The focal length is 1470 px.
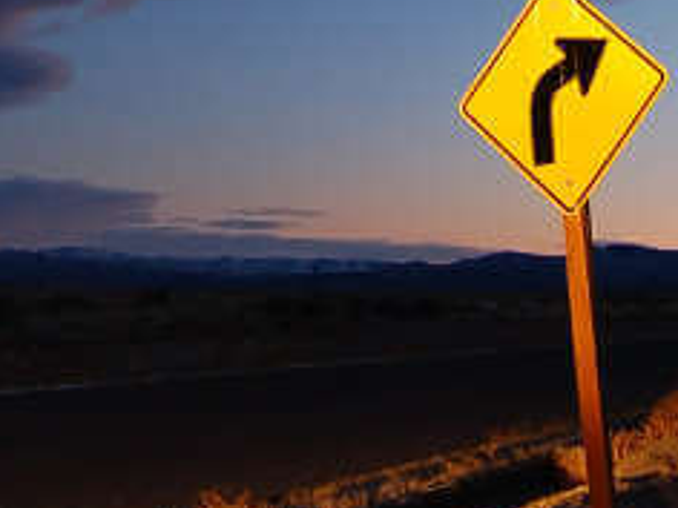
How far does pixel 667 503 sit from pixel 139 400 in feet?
39.4

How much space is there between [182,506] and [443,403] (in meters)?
10.1

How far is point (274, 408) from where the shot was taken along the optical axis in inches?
795

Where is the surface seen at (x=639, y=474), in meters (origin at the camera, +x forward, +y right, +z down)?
(11.80, 2.37, 1.74)

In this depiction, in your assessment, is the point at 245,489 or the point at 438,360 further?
the point at 438,360

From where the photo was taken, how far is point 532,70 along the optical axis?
8.07m

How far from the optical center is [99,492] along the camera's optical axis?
12.6 m

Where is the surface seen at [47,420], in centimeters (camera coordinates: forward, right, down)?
(1861, -370, 211)

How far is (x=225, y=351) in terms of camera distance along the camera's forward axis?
33711 mm

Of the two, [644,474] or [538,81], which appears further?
[644,474]

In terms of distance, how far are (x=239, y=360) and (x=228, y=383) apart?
6636mm

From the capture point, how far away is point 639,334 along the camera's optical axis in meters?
44.3

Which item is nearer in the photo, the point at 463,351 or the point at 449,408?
the point at 449,408

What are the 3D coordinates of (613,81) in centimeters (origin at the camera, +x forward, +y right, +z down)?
(789, 147, -92)

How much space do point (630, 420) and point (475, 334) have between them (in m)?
27.0

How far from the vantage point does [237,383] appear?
81.3 ft

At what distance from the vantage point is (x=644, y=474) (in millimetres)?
11754

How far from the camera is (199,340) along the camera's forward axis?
38.5 meters

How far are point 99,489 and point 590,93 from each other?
21.6 ft

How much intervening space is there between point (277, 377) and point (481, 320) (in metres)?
30.8

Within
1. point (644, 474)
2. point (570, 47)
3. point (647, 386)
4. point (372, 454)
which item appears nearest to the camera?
point (570, 47)

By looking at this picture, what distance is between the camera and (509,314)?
61274mm

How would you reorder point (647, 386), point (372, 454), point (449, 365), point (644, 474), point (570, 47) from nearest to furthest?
point (570, 47)
point (644, 474)
point (372, 454)
point (647, 386)
point (449, 365)
